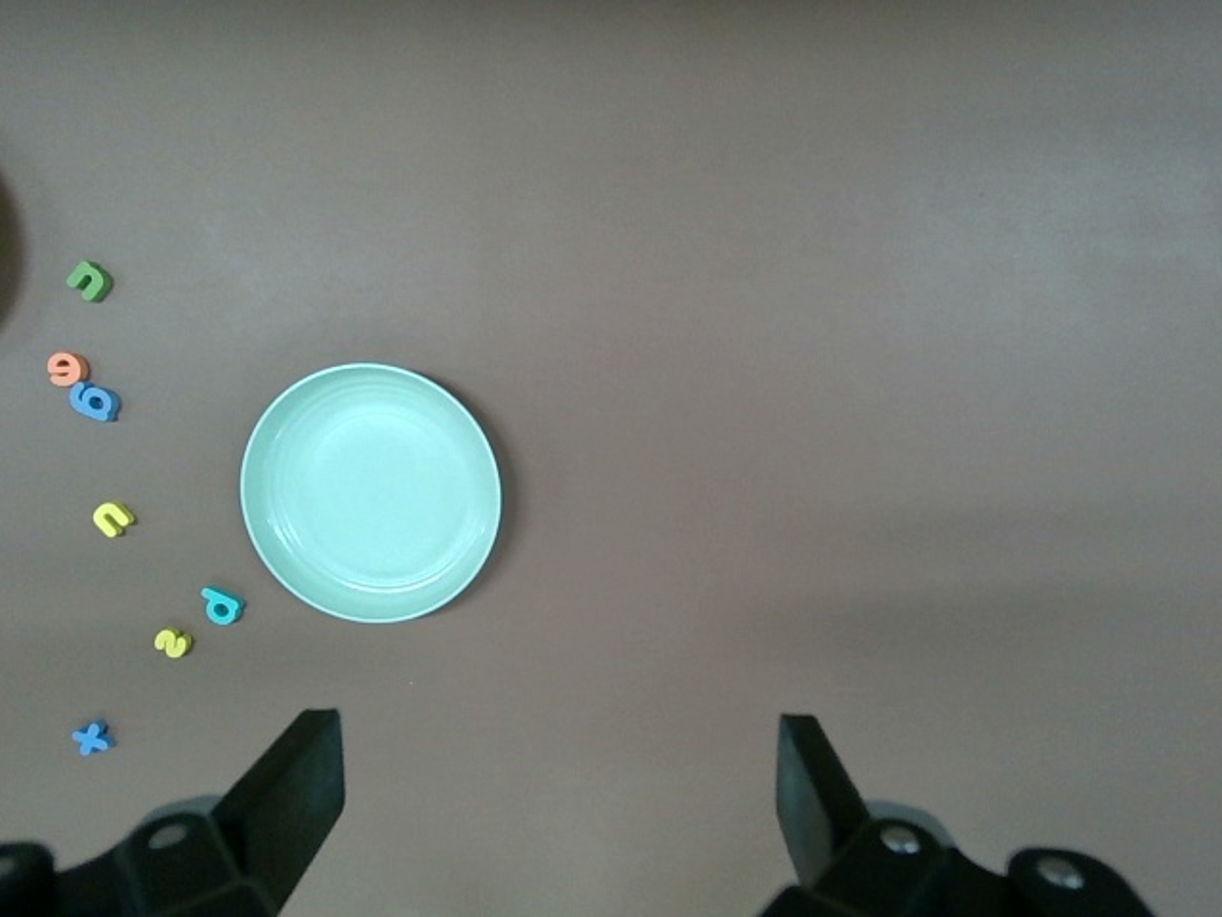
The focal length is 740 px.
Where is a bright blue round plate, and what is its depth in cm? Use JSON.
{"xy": [371, 482], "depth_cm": 57.4}
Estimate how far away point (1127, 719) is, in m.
0.588
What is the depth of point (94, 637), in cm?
60.2
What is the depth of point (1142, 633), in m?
0.578
